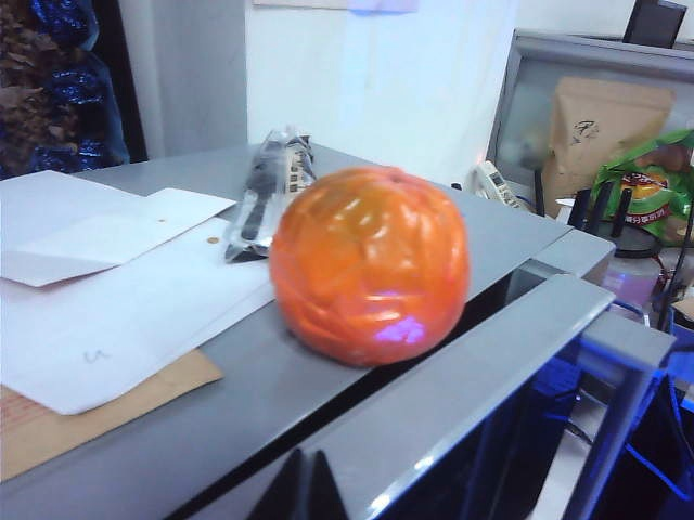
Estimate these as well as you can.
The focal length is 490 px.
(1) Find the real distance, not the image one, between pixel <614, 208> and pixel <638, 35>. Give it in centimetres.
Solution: about 64.8 centimetres
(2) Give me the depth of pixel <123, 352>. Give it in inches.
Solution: about 7.4 inches
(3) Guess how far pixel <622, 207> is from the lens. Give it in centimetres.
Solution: about 79.9 centimetres
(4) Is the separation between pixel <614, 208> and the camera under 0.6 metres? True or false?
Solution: false
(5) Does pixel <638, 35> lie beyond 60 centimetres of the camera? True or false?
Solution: true
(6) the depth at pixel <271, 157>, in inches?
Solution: about 15.1 inches
